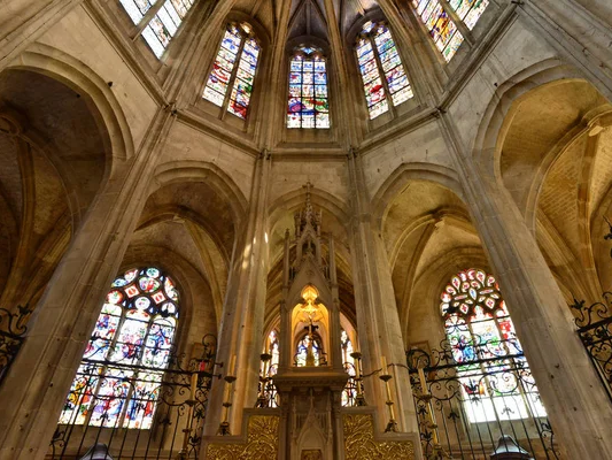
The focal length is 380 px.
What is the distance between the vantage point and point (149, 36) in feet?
30.2

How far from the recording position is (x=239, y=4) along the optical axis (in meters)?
13.8

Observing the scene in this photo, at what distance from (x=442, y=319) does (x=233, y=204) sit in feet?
25.4

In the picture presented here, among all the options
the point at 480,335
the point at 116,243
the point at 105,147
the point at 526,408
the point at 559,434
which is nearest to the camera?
the point at 559,434

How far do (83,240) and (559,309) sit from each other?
24.5 ft

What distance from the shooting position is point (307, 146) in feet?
36.1

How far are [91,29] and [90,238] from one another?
3974mm

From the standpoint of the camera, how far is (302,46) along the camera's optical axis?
14819 mm

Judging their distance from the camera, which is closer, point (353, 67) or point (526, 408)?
point (526, 408)

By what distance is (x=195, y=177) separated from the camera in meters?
9.20

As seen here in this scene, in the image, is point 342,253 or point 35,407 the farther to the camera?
point 342,253

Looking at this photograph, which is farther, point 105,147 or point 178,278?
point 178,278

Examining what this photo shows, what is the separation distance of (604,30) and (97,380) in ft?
40.4

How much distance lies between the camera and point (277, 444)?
4.20 meters

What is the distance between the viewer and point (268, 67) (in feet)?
42.4

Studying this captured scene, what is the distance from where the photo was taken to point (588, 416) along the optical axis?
455 centimetres

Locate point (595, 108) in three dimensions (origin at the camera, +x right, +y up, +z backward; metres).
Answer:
(6.01, 2.52, -7.81)

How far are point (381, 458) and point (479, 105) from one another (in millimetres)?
6952

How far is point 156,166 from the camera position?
26.6ft

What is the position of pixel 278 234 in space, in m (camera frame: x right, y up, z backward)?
(-0.78, -0.12, -11.00)

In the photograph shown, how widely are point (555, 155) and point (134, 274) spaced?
12365mm

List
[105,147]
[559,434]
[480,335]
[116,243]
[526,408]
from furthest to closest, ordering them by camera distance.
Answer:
[480,335] > [526,408] > [105,147] > [116,243] > [559,434]

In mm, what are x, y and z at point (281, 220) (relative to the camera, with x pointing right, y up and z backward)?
(-657, 268, -10541)
